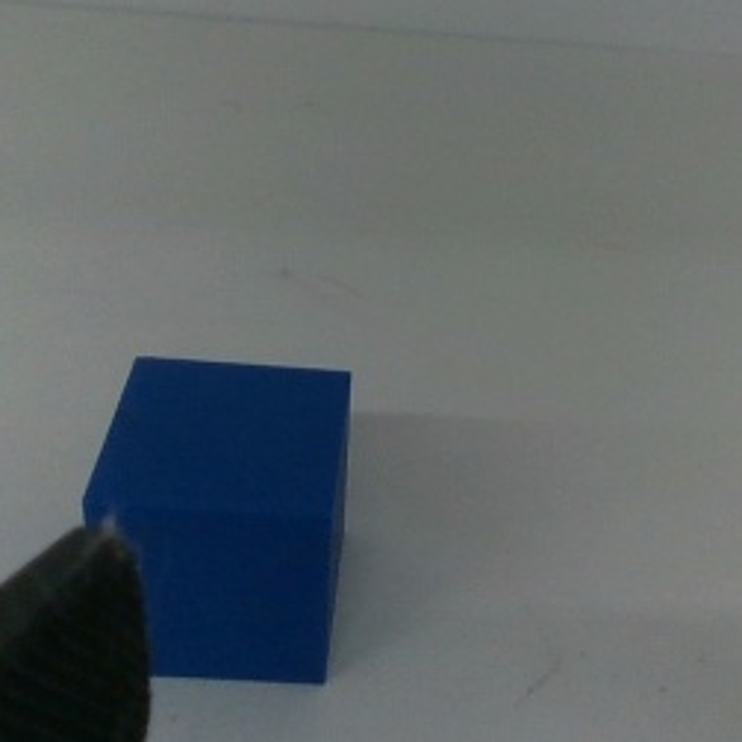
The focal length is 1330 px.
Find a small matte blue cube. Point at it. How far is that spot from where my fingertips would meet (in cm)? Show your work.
Where the fingertips would meet: pixel (548, 628), depth ≈ 11.9 cm
Small matte blue cube: pixel (222, 469), depth ≈ 27.8 cm
Ahead = object depth - fingertip depth = 27.8 - 11.9 = 15.9 cm
Right of the fingertips ≈ -5.8 cm
Down from the fingertips ≈ 1.0 cm
Total distance = √(ahead² + right² + down²) = √(15.9² + (-5.8)² + 1.0²) = 17.0 cm
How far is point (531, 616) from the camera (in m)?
0.320
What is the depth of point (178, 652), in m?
0.289
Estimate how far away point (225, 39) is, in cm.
62.5
